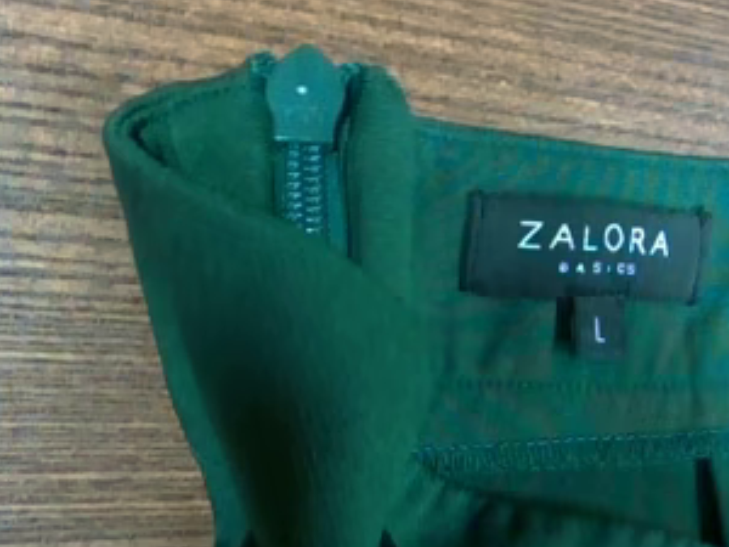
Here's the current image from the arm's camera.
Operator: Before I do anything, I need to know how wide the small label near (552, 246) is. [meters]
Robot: Roughly 0.015 m.
